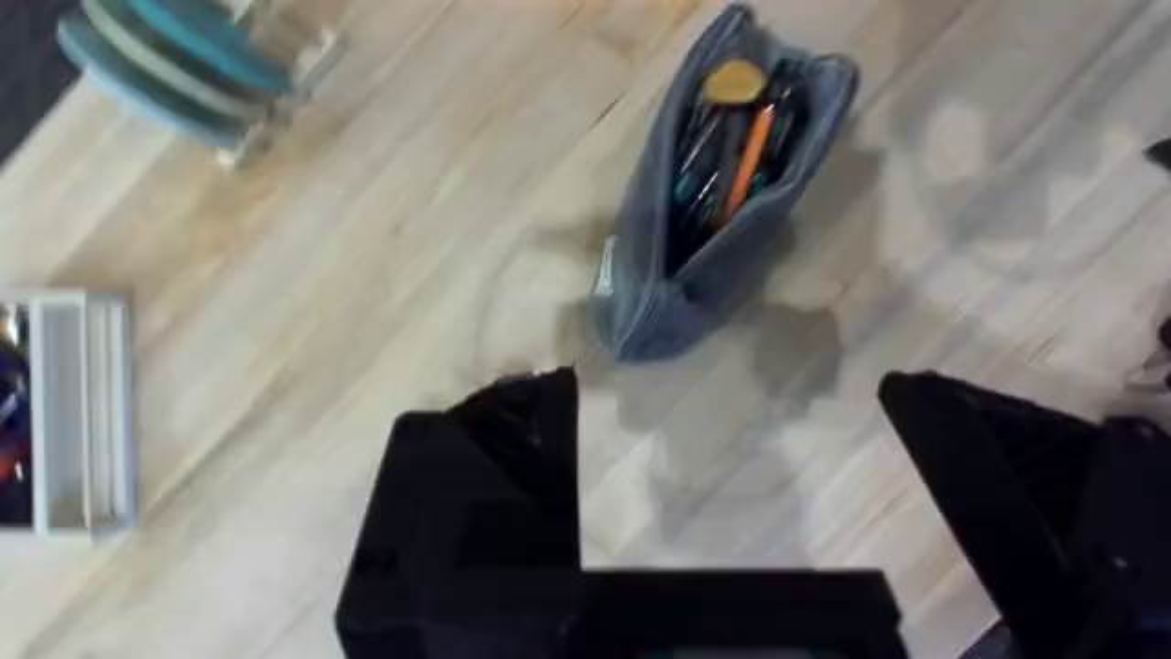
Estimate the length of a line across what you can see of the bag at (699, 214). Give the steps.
Real size: about 22.9 cm
Edges: (626, 361), (786, 44)
Size in pixels = sqrt((786 - 626)^2 + (361 - 44)^2) = 355 px
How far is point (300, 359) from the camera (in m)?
0.501
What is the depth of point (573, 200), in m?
0.482
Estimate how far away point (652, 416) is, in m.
0.482
